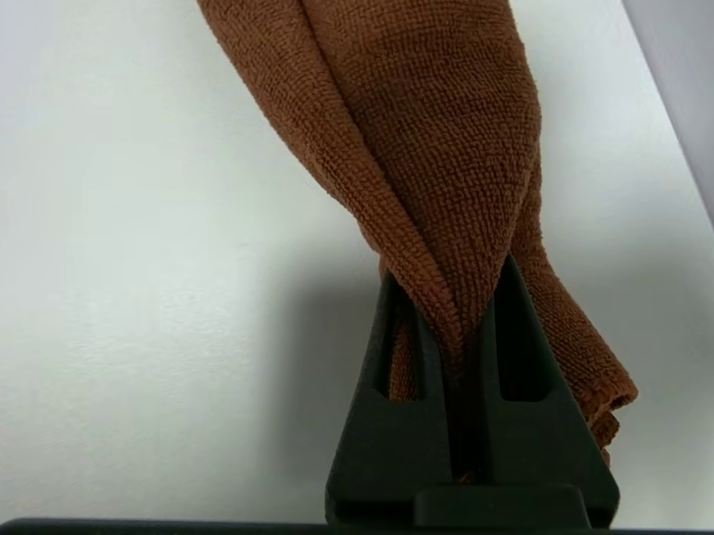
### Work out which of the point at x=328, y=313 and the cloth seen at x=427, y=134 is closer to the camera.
The cloth seen at x=427, y=134 is nearer.

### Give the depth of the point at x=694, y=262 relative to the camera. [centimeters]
That's 20.2 centimeters.

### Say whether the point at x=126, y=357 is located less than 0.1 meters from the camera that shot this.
No

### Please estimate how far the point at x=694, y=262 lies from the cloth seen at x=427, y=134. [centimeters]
~16.7 centimeters

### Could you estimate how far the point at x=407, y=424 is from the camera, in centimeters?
It's roughly 7.9 centimeters from the lens.

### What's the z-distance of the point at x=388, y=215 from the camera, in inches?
Its depth is about 4.0 inches.

